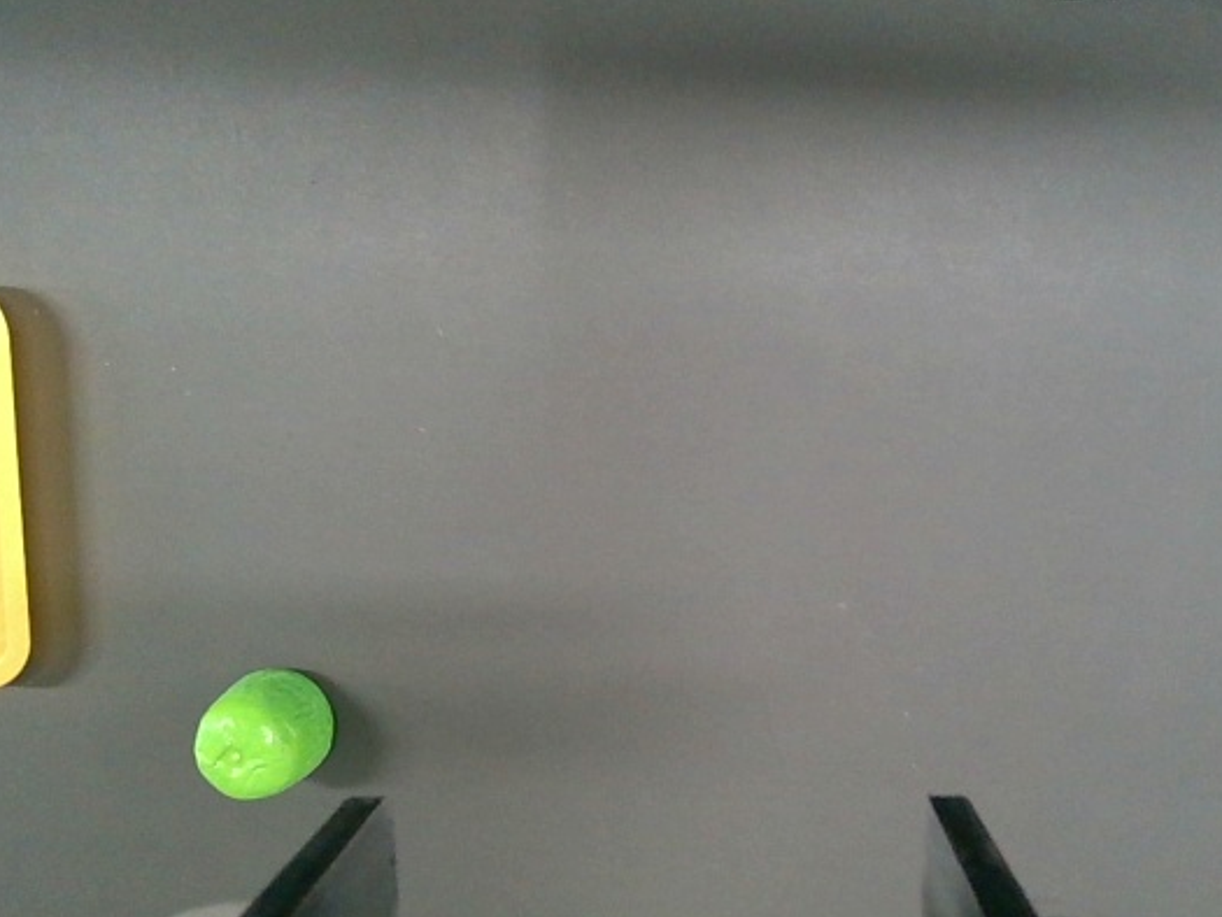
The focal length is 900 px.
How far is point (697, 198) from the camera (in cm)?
54.5
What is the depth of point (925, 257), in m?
0.547
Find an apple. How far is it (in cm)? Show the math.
Position in the image: (264, 731)
Edge pixels: (223, 693), (305, 775)
Span in pixels = √((305 − 223)² + (775 − 693)²) = 116 px
Real span ≈ 7.2 cm
Depth = focal length × real span ÷ span in pixels = 900 × 7.2 ÷ 116 = 55.9 cm
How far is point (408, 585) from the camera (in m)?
0.590
